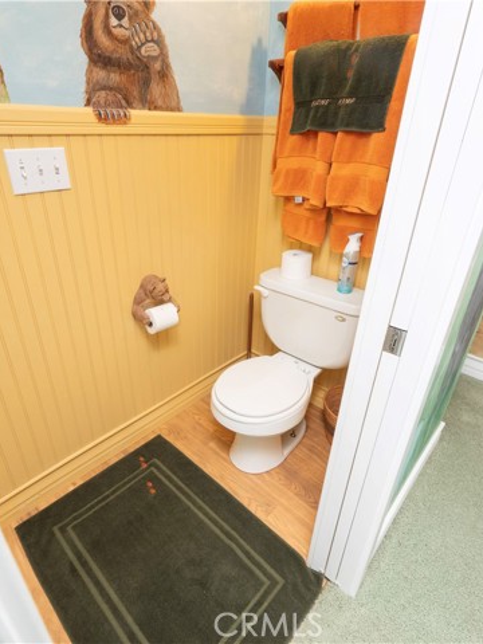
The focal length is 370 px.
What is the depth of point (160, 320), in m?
1.404
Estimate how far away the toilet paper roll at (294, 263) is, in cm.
159.5
